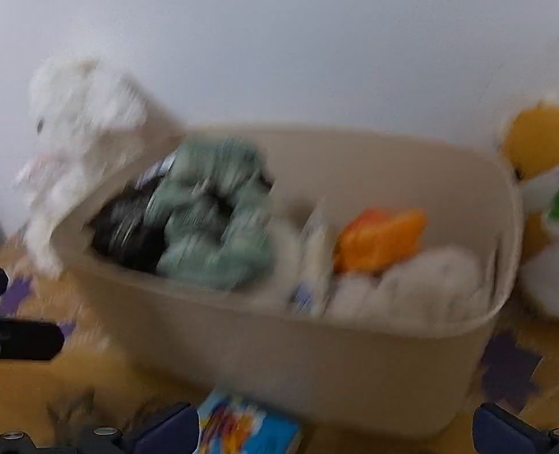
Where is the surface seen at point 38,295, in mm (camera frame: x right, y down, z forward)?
(-278, 64, 434)

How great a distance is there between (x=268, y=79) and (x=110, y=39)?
0.178m

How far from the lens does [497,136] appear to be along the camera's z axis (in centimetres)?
34.4

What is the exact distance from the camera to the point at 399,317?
0.211 meters

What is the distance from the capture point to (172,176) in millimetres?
239

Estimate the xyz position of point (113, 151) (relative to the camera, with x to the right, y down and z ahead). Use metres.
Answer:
(-0.155, -0.075, 0.379)

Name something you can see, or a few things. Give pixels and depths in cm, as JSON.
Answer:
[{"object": "beige bin", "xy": [344, 364], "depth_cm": 19.6}, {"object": "wall", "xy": [344, 19], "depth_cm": 33.2}]

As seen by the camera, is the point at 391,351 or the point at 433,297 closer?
the point at 391,351

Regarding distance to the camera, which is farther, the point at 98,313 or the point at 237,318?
the point at 98,313

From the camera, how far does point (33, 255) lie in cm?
43.3

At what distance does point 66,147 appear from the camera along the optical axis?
349mm

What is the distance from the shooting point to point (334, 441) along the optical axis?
0.254 meters

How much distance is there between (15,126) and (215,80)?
30.9 cm

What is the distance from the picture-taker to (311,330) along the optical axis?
0.609 feet

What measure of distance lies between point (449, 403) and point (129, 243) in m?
0.203

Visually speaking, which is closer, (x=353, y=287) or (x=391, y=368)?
(x=391, y=368)

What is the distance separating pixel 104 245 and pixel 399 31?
275 mm

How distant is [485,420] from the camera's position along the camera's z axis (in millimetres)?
97
